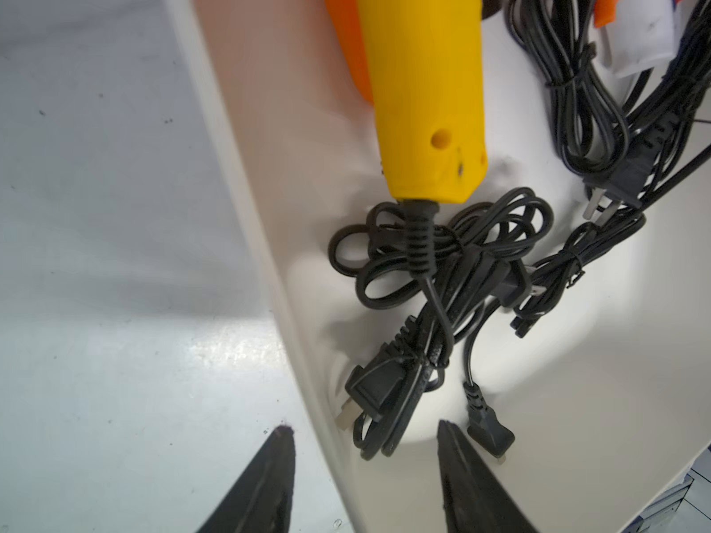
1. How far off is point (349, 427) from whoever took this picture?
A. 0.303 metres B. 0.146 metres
B
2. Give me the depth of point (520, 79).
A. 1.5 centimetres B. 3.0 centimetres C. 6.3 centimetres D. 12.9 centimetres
D
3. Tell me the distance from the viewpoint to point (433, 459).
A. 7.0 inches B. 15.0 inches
A
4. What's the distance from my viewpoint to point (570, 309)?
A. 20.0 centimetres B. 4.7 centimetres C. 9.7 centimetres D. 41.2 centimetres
A
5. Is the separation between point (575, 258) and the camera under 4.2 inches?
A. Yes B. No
B
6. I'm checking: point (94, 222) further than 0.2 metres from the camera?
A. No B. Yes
A
